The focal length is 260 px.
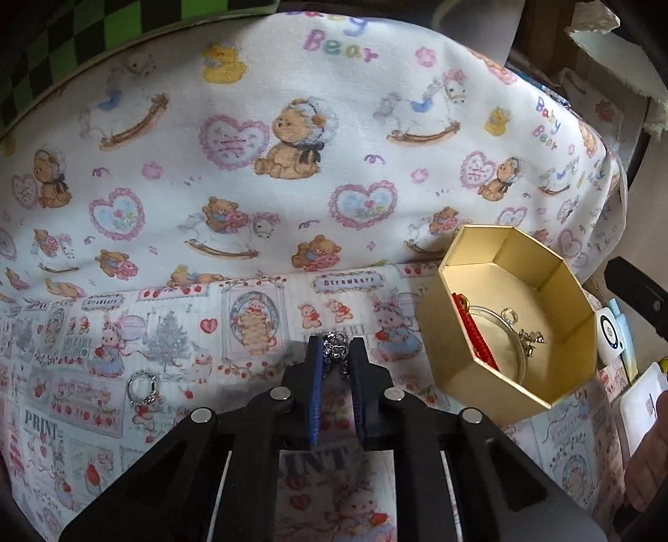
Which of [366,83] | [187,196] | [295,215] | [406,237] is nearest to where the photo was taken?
[366,83]

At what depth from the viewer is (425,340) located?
5.31 inches

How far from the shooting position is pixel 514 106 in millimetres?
84

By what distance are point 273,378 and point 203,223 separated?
0.277ft

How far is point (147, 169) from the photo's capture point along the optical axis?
0.270ft

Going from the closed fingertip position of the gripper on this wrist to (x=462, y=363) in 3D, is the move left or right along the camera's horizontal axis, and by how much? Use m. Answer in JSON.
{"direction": "right", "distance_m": 0.057}

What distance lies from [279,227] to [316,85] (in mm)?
73

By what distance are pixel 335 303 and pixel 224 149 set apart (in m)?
0.099

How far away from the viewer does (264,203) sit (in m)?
0.115

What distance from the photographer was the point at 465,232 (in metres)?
0.147

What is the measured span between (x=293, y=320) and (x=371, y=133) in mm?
102

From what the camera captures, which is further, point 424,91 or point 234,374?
point 234,374

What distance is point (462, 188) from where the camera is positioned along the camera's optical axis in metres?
0.132

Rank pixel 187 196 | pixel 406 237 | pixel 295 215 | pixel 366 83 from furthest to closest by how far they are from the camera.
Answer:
pixel 406 237, pixel 295 215, pixel 187 196, pixel 366 83

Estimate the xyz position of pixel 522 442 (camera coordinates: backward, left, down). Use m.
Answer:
(-0.093, -0.109, 0.094)

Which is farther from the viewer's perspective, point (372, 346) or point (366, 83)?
point (372, 346)

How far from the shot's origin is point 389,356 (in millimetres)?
129

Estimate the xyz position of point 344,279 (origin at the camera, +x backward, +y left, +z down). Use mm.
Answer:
(-156, -7, 1)

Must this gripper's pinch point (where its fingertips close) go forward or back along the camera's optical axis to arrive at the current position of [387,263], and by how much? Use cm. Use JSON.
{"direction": "forward", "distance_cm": 4.2}

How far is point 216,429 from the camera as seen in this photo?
6.1cm

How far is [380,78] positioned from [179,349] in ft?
0.526

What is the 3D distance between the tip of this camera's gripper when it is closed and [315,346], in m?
0.022

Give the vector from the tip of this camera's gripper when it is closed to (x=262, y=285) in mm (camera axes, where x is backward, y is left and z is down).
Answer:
(-18, 41, -30)

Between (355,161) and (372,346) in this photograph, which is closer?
(355,161)

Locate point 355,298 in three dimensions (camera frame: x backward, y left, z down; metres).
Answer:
(-0.149, -0.014, 0.012)

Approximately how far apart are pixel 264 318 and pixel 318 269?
4.7cm

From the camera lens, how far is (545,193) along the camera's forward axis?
0.450 feet
